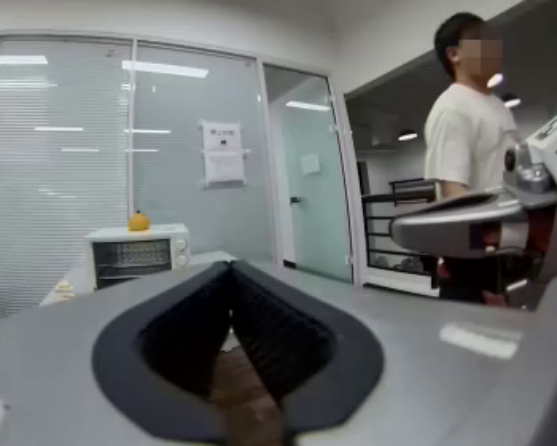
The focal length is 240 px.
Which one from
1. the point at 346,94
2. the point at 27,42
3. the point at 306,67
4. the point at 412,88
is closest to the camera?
the point at 27,42

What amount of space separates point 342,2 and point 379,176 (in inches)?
186.23

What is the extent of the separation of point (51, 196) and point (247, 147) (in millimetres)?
1422

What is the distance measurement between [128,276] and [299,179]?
91.26 inches

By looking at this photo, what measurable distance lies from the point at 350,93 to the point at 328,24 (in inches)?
38.23

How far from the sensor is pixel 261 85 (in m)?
1.801

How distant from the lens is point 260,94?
71.15 inches

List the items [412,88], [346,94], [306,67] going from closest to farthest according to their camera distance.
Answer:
[306,67] → [346,94] → [412,88]

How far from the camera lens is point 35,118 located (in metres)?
0.900

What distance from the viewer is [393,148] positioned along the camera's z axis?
20.953 ft

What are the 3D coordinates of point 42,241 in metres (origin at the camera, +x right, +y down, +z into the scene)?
(-1.365, 0.222, 1.039)

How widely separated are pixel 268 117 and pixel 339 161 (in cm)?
92.7

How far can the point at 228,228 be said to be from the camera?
1.736 metres

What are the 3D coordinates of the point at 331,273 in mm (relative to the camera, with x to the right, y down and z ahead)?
(573, 545, 2726)

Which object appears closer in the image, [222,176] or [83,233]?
[83,233]

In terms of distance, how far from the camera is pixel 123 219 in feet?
4.314

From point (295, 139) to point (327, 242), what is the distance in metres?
1.223

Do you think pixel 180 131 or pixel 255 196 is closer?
pixel 180 131

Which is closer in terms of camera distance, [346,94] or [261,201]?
[261,201]

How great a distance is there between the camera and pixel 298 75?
2117mm

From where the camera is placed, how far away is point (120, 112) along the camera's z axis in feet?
3.983

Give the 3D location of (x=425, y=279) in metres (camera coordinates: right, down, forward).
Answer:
(1.330, 0.561, 2.185)

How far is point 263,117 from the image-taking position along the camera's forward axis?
1.832 meters
